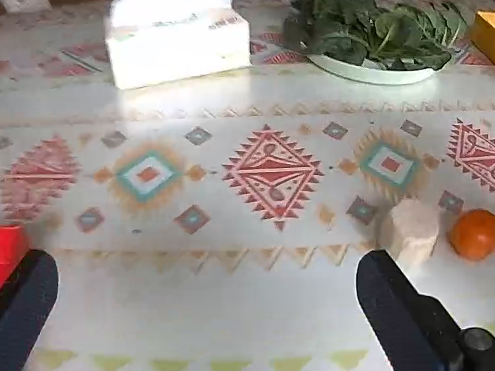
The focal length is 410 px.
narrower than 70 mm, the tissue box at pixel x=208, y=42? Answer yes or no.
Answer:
Yes
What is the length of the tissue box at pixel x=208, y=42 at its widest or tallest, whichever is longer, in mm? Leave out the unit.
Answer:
136
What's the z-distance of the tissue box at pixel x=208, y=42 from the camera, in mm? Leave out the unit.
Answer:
383
